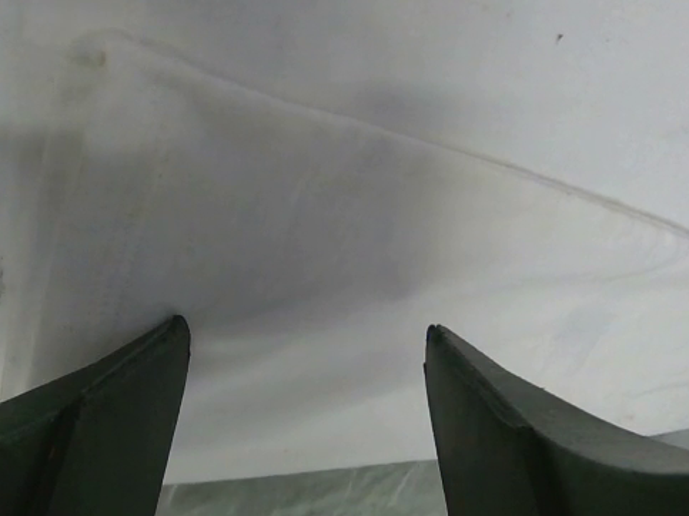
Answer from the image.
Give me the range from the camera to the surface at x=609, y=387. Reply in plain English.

25.9 cm, roughly.

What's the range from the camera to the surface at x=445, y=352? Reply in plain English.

Close to 12.5 cm.

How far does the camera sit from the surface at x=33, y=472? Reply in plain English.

Somewhere near 7.2 cm.

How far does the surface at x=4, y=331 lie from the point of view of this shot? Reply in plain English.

It's about 13.1 cm away.

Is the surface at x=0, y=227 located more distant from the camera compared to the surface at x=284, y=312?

No

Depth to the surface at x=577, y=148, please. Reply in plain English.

Maybe 17.2 cm.

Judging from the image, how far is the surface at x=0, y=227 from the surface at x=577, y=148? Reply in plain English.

I get 15.7 cm.

